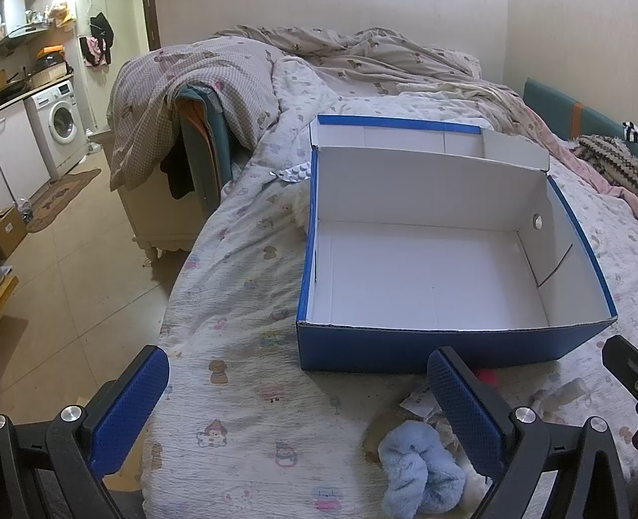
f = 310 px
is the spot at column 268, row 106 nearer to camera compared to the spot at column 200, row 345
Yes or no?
No.

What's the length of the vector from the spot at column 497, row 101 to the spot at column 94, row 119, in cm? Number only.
326.1

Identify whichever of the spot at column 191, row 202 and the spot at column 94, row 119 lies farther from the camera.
spot at column 94, row 119

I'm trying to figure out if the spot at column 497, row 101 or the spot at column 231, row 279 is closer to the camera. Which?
spot at column 231, row 279

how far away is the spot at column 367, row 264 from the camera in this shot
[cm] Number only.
39.6

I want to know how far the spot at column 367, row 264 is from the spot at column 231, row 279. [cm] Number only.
17.9

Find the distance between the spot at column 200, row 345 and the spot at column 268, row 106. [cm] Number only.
61.1

